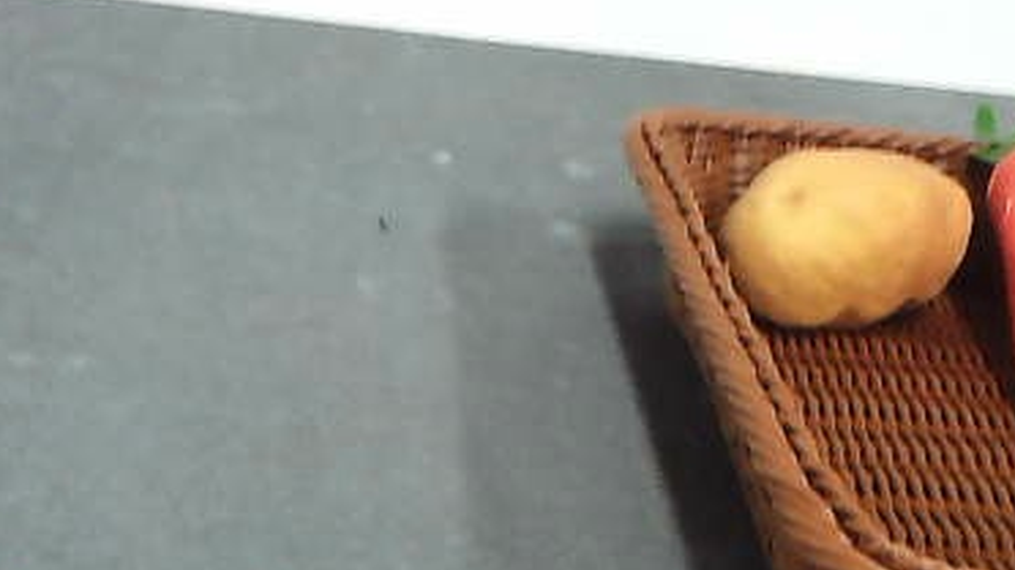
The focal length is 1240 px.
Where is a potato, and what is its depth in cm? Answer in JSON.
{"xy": [844, 235], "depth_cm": 41.7}
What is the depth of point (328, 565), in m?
0.327
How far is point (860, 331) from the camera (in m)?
0.456
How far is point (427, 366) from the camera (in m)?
0.419
